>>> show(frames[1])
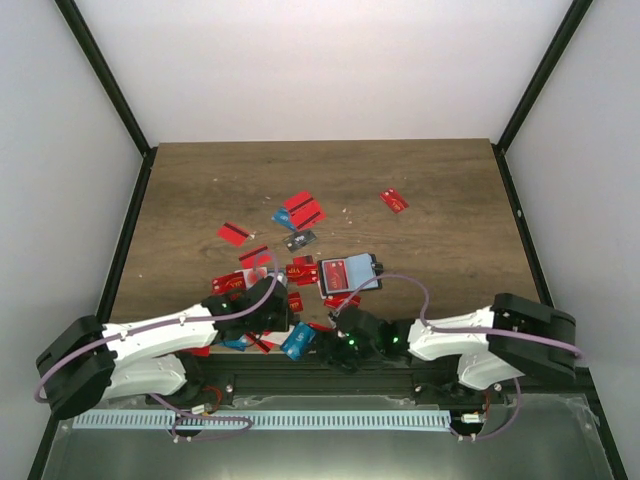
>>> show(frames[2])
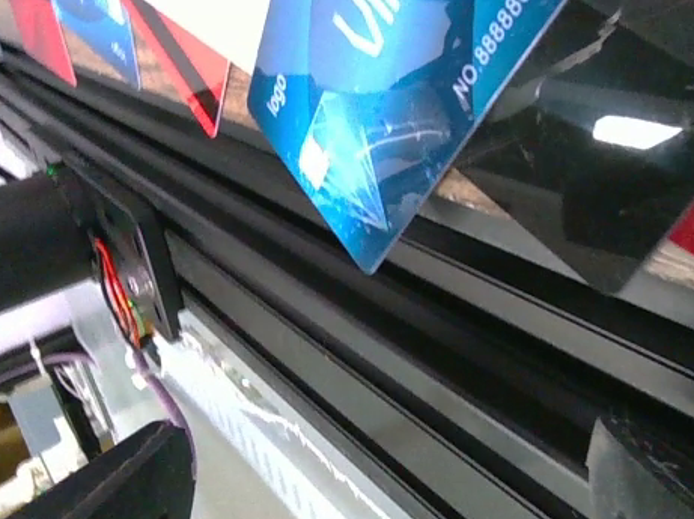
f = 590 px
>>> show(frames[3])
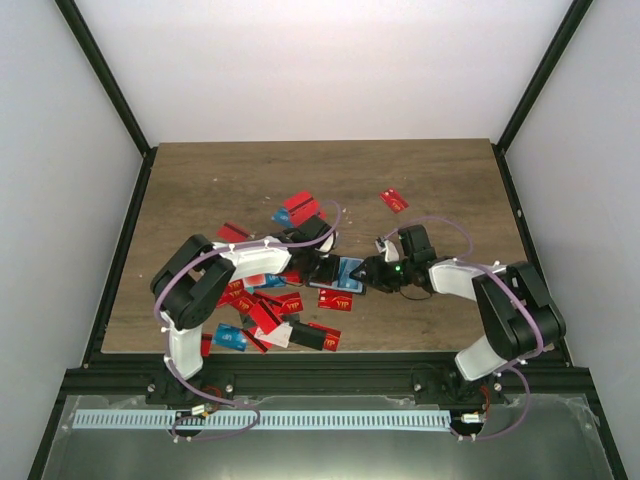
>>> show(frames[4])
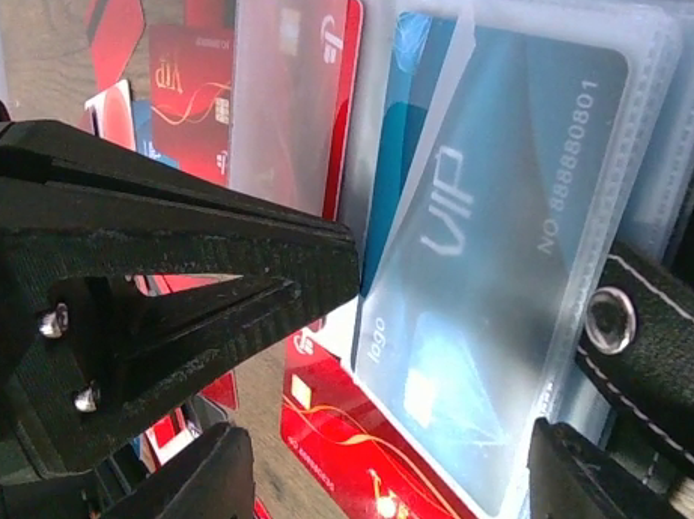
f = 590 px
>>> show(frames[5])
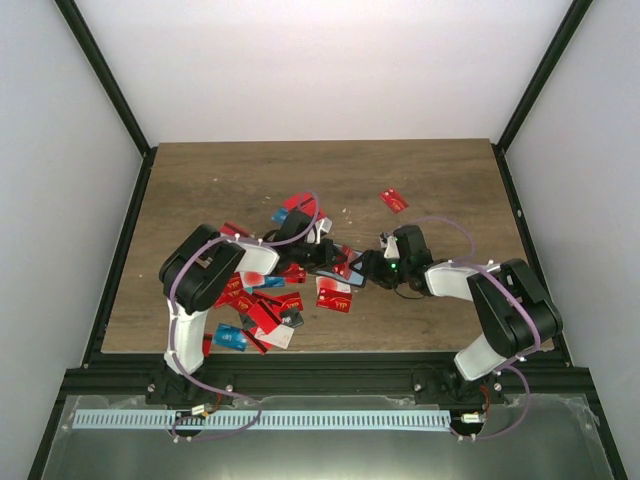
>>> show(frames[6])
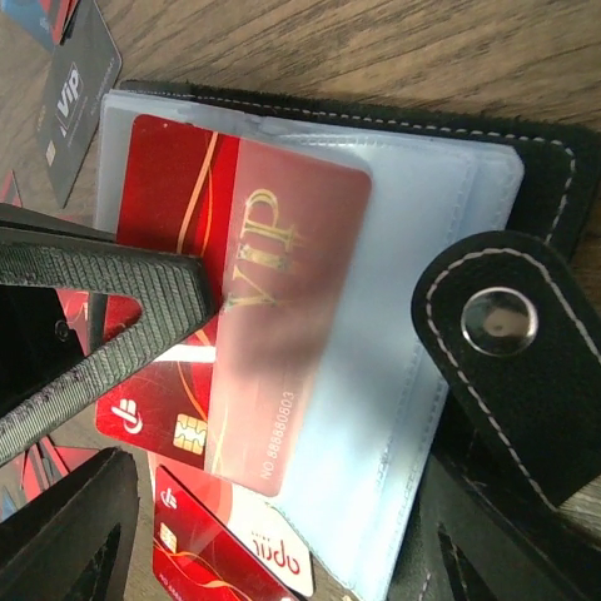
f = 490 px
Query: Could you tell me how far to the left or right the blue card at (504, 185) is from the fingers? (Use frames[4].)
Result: Right by 1.9 cm.
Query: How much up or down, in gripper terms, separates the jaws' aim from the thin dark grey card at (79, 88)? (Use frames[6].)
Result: Up by 6.6 cm.
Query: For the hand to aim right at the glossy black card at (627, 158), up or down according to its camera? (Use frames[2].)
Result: Up.
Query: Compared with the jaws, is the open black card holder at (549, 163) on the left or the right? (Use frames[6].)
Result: Right.
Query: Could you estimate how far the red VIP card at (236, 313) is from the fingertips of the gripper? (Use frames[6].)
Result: About 3.8 cm.
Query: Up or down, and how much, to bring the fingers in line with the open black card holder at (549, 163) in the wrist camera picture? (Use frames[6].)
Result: Up by 5.9 cm.
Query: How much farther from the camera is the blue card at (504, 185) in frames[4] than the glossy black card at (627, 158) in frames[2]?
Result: 2.1 cm.
